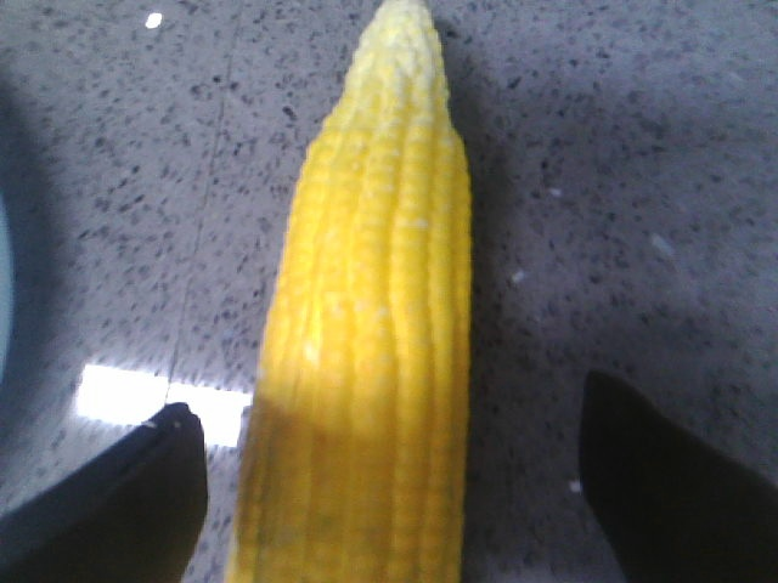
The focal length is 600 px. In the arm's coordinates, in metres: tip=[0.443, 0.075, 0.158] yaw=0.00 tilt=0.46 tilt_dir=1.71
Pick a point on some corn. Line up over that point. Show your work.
Corn: at (353, 491)
Going straight down, the gripper lands at: (401, 439)
Offset right in the picture ≈ -0.010 m
Offset up in the picture ≈ -0.009 m
Picture right, in the arm's axes = (cos(yaw), sin(yaw)) = (cos(0.00), sin(0.00)) = (1.000, 0.000)
Picture up, in the arm's axes = (-sin(yaw), cos(yaw)) = (0.000, 1.000)
Move = offset right × picture right + offset up × picture up = -0.010 × (1.000, 0.000) + (-0.009) × (0.000, 1.000) = (-0.010, -0.009) m
New position = tip + move = (0.443, 0.075) + (-0.010, -0.009) = (0.433, 0.066) m
Length of the move = √((-0.010)² + (-0.009)²) = 0.013 m
Already lined up (within 0.02 m)? 0.013 < 0.02, so yes
